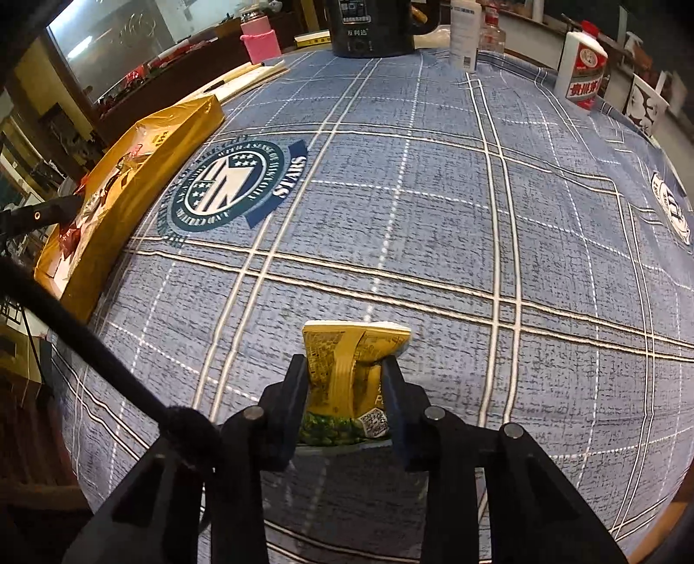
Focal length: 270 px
is the camera less than 70 centimetres away from the spot at (217, 83)
Answer: Yes.
is the camera less than 20 centimetres away from the spot at (526, 346)
Answer: Yes.
is the camera less than 40 centimetres away from the spot at (220, 165)
Answer: Yes.
is the camera less than 20 centimetres away from the spot at (266, 339)
Answer: Yes.
